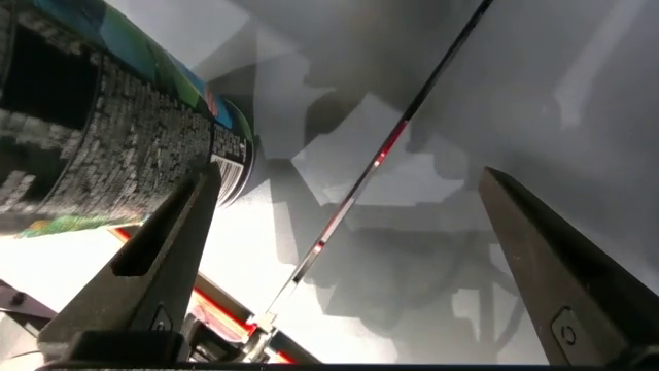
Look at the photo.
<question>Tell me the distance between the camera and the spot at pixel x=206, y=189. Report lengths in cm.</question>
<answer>10.6 cm</answer>
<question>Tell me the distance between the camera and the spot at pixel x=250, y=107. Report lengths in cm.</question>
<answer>18.3 cm</answer>
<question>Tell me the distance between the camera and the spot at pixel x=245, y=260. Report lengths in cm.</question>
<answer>18.2 cm</answer>
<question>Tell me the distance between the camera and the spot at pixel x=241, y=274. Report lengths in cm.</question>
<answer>18.3 cm</answer>
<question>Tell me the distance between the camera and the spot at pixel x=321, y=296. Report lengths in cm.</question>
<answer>17.7 cm</answer>
